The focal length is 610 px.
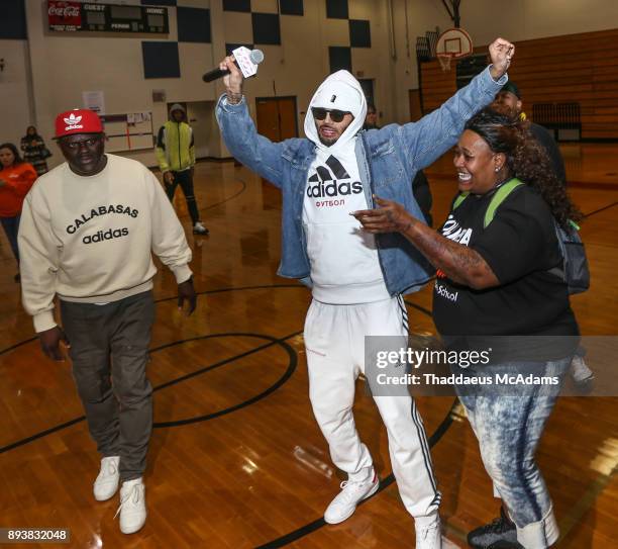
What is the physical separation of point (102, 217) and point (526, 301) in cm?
175

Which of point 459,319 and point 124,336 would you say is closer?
point 459,319

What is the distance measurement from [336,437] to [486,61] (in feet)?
55.8

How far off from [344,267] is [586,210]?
7.23 meters

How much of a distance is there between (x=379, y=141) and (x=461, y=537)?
159 cm

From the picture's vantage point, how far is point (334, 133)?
7.44 ft

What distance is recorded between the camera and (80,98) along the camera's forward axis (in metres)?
15.8

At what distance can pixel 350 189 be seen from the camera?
221 centimetres

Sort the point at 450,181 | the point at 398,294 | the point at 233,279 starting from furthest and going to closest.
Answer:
the point at 450,181, the point at 233,279, the point at 398,294

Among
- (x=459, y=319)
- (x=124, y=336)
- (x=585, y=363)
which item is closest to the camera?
(x=459, y=319)

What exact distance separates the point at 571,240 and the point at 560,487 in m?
1.34

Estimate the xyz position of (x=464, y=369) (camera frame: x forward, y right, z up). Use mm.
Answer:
(1975, 502, -308)

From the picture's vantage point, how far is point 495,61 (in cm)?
211

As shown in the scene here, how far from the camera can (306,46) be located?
20.0m

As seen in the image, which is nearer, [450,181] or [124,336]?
[124,336]

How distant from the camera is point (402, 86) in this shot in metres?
22.4

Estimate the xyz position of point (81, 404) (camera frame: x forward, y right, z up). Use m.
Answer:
(3.88, -1.45, -0.83)

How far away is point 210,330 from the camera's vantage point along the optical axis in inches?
198

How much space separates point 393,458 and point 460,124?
123cm

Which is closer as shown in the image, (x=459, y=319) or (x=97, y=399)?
(x=459, y=319)

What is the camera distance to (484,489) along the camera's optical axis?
2699 millimetres

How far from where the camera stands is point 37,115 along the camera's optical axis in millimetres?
15055

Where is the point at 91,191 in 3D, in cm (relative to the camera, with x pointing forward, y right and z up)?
(261, -93, 35)
